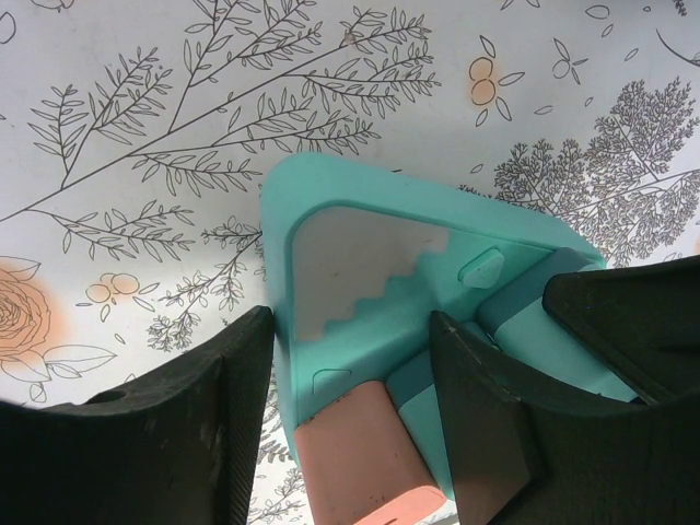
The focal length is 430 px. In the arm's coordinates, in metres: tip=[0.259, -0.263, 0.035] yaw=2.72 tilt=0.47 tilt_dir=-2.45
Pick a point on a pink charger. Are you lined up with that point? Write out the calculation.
Pink charger: at (365, 473)
Spot straight below the gripper: (349, 317)
Error right in the picture ~ -0.002 m
Error up in the picture ~ -0.034 m
Picture right, in the arm's axes = (cos(yaw), sin(yaw)) = (cos(2.72), sin(2.72)) = (-0.912, 0.409)
Picture up, in the arm's axes = (-sin(yaw), cos(yaw)) = (-0.409, -0.912)
Move = error right * picture right + error up * picture up = -0.002 * (-0.912, 0.409) + (-0.034) * (-0.409, -0.912) = (0.016, 0.030) m
Goal = tip + move = (0.259, -0.263) + (0.016, 0.030) = (0.275, -0.233) m
Length of the move = sqrt(0.016**2 + 0.030**2) = 0.034 m
Lined up (within 0.02 m)? 0.034 >= 0.02, so no
